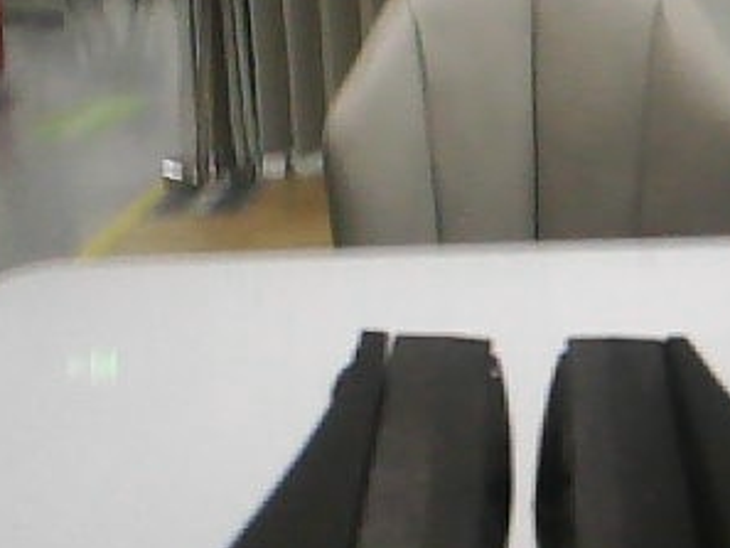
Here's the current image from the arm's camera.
1. Could you tell me how far apart the surface at [517, 55] and the surface at [104, 340] really are?
About 0.71 metres apart.
2. Quick one: how much further out is the surface at [502, 143] than the surface at [315, 504]?
by 1.25 metres
3. Depth estimate for the surface at [637, 229], please.
That's 1.31 metres.
